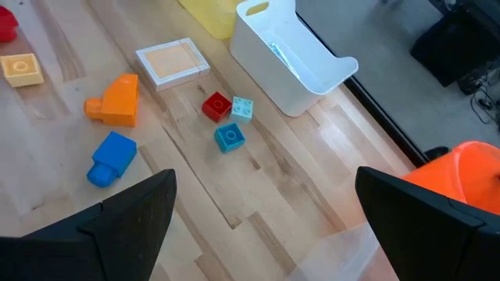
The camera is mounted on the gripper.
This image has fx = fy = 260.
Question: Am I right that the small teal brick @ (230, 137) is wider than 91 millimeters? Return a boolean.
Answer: false

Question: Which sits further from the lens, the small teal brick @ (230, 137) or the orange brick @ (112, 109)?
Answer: the small teal brick

